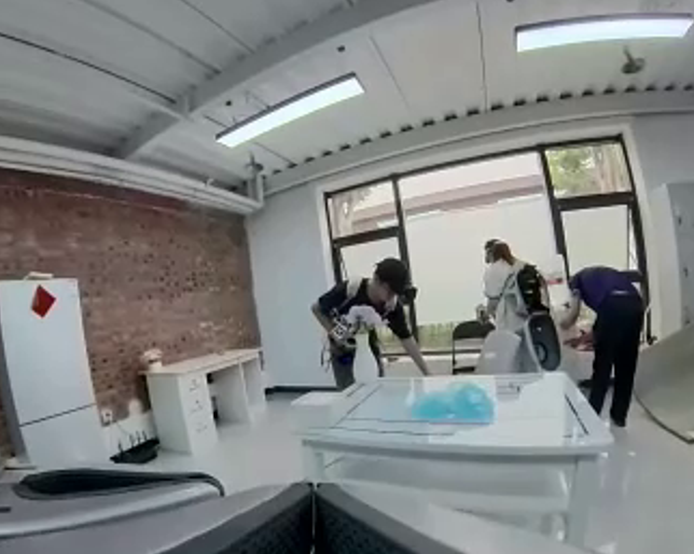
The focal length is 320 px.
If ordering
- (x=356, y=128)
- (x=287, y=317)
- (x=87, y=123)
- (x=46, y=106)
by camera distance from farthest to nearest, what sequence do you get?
1. (x=287, y=317)
2. (x=356, y=128)
3. (x=87, y=123)
4. (x=46, y=106)

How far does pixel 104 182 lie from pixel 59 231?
657mm

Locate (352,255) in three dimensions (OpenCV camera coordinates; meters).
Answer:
(0.071, -0.282, 4.255)

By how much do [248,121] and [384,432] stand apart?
2342 millimetres

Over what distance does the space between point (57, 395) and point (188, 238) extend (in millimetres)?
2340

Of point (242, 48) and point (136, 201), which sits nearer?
point (242, 48)

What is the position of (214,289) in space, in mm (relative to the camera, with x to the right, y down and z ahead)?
(-1587, 129, 3732)

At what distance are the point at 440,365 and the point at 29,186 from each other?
4278 mm

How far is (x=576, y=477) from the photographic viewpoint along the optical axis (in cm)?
55.2

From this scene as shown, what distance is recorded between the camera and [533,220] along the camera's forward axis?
3447 mm

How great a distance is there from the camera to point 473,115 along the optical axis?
3.298 metres

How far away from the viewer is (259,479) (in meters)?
1.937

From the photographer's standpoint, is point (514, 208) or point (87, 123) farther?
point (514, 208)

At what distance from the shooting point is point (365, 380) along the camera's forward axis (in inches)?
49.62

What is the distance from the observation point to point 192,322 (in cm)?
335.3

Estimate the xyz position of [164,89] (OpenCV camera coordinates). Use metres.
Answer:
(-1.352, -1.494, 2.179)

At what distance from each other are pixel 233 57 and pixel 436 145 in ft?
7.540

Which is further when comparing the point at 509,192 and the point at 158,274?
the point at 509,192

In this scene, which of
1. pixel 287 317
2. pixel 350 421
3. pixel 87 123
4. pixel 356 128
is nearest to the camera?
pixel 350 421

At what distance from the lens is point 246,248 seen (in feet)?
14.492

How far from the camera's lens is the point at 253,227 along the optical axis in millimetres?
4469

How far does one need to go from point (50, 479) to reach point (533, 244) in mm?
4031

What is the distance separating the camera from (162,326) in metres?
2.975
